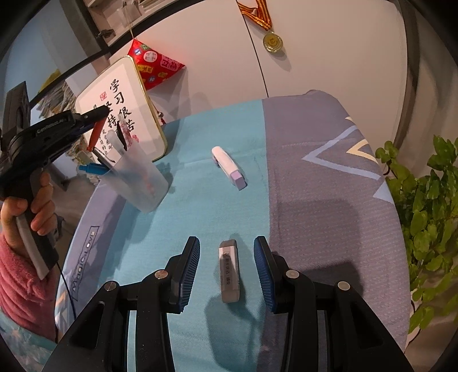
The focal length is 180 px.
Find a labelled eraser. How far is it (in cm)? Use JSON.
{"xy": [229, 272], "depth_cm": 15.3}
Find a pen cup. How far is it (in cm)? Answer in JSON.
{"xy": [137, 180], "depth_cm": 21.2}
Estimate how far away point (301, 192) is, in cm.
18.6
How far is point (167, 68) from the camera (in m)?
0.418
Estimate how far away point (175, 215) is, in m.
0.228
